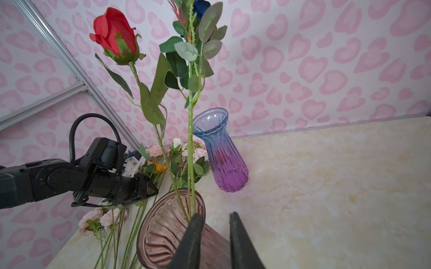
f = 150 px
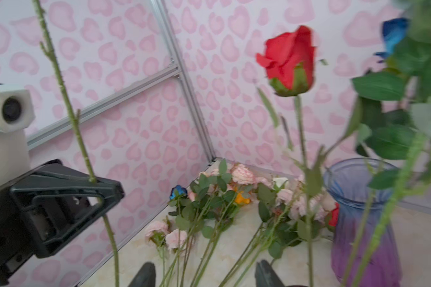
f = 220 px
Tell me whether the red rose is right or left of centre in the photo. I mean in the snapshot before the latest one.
left

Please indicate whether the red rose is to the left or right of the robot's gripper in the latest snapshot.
right

